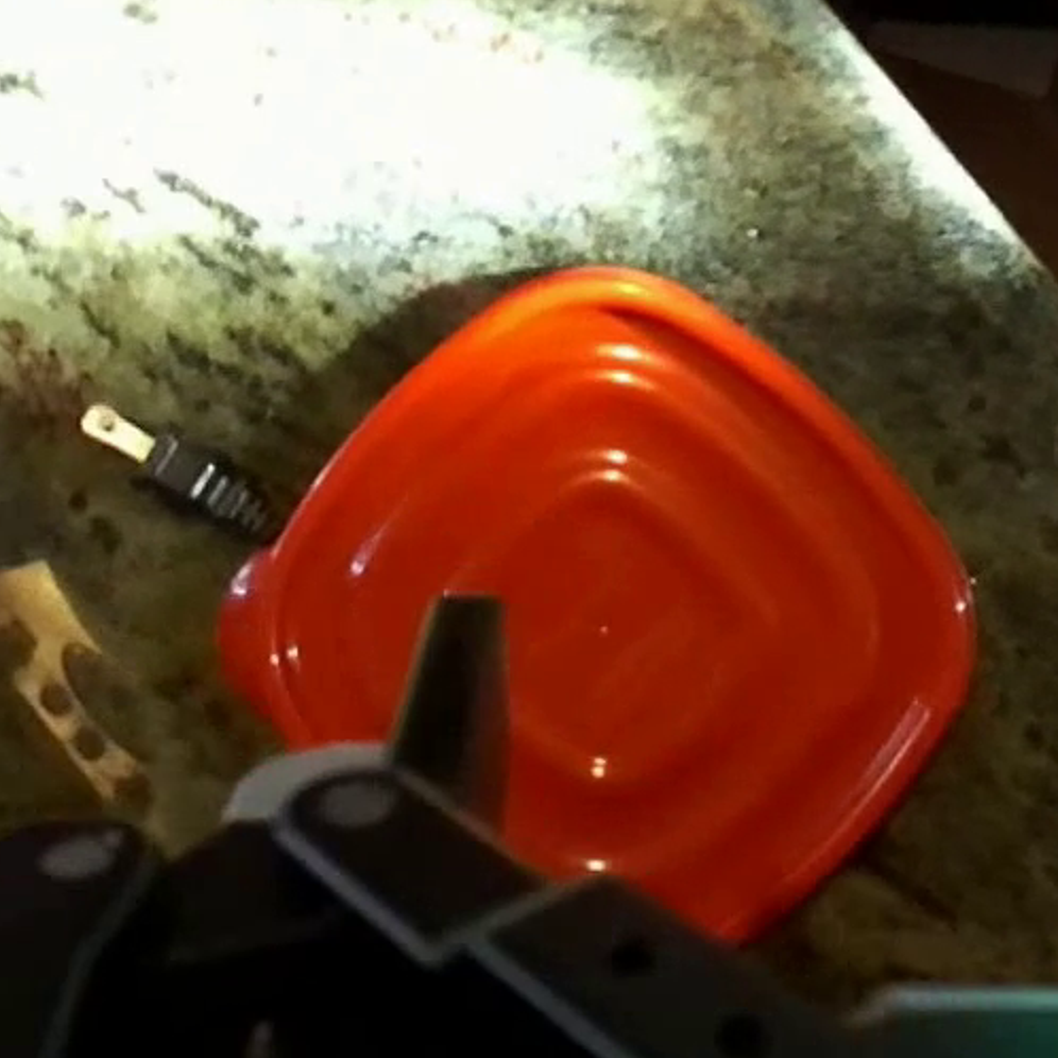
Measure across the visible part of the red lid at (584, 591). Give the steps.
Real size ≈ 15.7 cm
Opposite edges: (367, 415), (874, 827)
Size in pixels = √((874 − 367)² + (827 − 415)²) = 653 px
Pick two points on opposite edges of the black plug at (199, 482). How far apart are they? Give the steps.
Real size ≈ 5.1 cm
Opposite edges: (81, 430), (275, 517)
Size in pixels = √((275 − 81)² + (517 − 430)²) = 213 px
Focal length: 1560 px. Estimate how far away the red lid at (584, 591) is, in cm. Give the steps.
Distance = focal length × real size ÷ size in pixels = 1560 × 15.7 ÷ 653 = 37.5 cm
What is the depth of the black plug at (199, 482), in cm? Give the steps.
Distance = focal length × real size ÷ size in pixels = 1560 × 5.1 ÷ 213 = 37.4 cm
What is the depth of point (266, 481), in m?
0.402
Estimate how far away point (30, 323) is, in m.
0.408
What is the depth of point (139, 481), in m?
0.406
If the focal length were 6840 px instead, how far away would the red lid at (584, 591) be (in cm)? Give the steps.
Distance = focal length × real size ÷ size in pixels = 6840 × 15.7 ÷ 653 = 164.5 cm
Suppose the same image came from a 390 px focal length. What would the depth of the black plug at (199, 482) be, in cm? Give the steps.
Distance = focal length × real size ÷ size in pixels = 390 × 5.1 ÷ 213 = 9.3 cm
